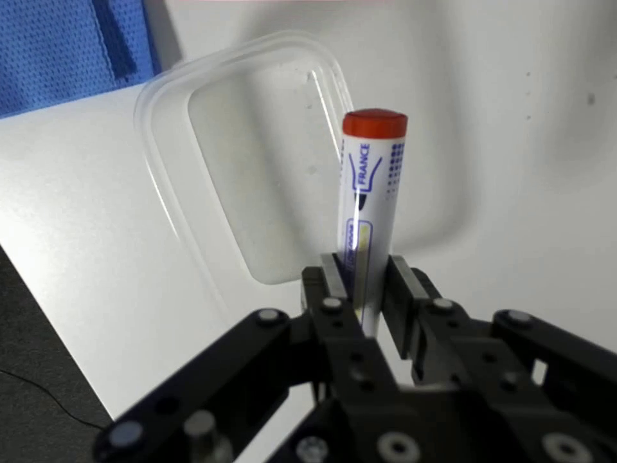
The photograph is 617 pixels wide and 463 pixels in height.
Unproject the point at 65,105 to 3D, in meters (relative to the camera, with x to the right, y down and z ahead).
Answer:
(-0.150, -0.078, 0.285)

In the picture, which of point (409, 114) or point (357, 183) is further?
point (409, 114)

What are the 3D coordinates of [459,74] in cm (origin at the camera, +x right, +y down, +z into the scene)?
(8.7, -9.1, 27.9)

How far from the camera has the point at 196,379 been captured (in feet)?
0.32

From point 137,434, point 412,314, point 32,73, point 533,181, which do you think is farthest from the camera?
point 533,181

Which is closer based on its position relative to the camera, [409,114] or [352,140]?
[352,140]

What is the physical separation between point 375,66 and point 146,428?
244 mm

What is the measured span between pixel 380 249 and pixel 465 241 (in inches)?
7.38

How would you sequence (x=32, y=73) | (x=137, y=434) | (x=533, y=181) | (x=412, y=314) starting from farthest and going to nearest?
(x=533, y=181) > (x=32, y=73) > (x=412, y=314) > (x=137, y=434)

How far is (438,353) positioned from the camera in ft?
0.38

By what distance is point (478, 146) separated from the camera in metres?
0.30

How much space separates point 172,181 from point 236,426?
0.23 meters

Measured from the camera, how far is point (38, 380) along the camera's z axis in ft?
4.74

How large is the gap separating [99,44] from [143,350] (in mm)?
224

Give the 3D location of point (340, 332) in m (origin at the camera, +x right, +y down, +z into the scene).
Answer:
(0.008, 0.025, 0.117)

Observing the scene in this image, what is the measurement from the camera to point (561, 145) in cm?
29.7

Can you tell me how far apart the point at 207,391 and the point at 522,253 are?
0.29 meters

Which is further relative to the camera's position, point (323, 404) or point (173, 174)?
point (173, 174)

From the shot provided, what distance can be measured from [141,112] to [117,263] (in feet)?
0.36

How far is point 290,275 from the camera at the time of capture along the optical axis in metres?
0.33

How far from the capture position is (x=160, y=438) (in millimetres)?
81

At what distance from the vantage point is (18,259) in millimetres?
329

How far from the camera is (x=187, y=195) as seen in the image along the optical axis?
1.015ft
